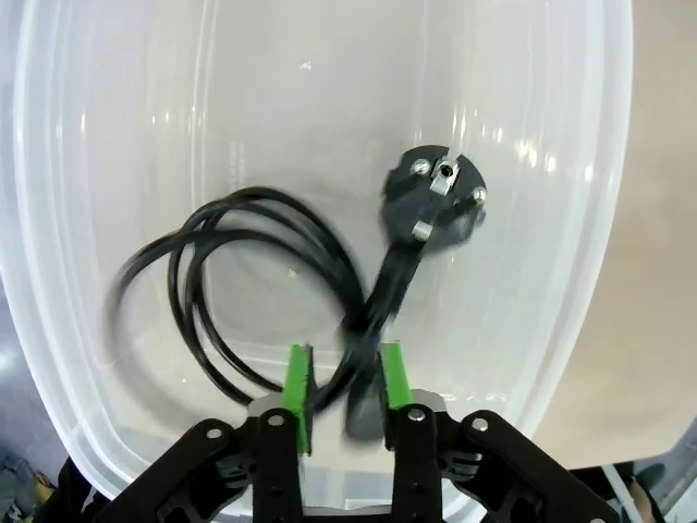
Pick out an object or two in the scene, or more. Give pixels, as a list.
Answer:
- black plug-ended cord (394, 262)

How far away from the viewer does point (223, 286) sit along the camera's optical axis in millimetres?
231

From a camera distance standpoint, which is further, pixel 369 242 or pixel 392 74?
pixel 369 242

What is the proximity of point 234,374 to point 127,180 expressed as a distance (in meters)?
0.136

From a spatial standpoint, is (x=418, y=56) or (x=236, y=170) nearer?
(x=418, y=56)

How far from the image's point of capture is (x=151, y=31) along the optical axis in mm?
162

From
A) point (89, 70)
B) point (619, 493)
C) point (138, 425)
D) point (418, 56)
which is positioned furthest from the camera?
point (619, 493)

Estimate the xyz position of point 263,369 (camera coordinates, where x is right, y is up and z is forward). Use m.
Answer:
(-0.056, -0.067, 0.253)

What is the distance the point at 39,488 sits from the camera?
1.524 meters

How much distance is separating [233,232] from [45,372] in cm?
12.1

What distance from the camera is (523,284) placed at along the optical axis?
237 mm

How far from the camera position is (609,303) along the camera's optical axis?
0.241 m

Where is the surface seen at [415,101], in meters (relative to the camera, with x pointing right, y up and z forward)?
(0.035, 0.085, 0.188)

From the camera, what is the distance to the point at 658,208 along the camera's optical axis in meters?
0.212

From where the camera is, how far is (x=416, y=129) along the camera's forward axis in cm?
19.3

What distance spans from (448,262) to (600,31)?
0.178m

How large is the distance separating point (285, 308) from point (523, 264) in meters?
0.150

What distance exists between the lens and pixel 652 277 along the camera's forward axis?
0.760 ft
